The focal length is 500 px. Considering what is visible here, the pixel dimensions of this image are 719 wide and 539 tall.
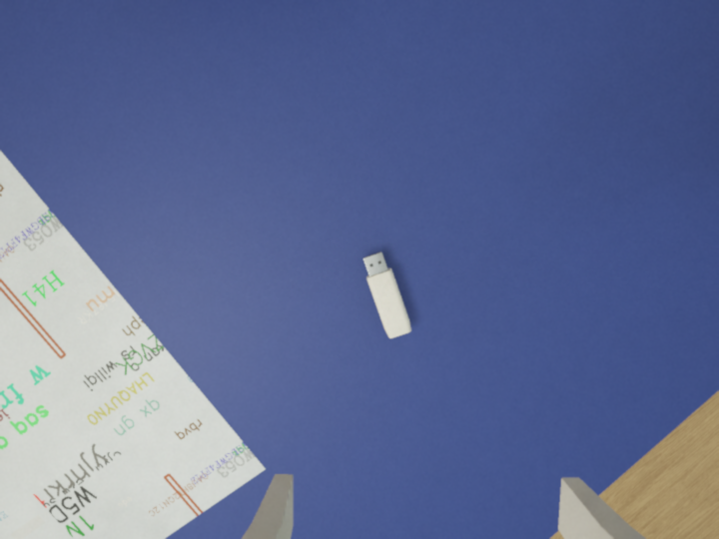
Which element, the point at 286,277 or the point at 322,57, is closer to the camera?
the point at 322,57

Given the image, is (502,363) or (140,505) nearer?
(502,363)

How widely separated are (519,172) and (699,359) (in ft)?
0.553

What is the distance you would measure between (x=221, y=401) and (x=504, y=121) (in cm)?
25.2

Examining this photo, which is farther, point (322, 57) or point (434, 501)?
point (434, 501)

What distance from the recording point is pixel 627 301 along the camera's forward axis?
0.316m

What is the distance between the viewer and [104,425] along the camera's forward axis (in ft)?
1.102

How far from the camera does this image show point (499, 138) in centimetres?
30.0

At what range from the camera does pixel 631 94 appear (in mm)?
295

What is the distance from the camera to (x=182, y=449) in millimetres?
338

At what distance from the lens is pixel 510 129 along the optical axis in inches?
11.78

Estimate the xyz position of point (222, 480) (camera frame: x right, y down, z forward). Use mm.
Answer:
(-93, 143, 341)

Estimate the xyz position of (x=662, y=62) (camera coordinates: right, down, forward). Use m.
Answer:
(0.176, -0.120, 0.291)

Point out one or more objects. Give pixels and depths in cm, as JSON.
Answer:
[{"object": "plug", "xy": [386, 295], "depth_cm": 30.7}]

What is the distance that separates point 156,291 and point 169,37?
0.502 feet

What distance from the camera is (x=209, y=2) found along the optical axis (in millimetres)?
290

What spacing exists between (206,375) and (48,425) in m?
0.114

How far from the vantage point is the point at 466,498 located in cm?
34.1
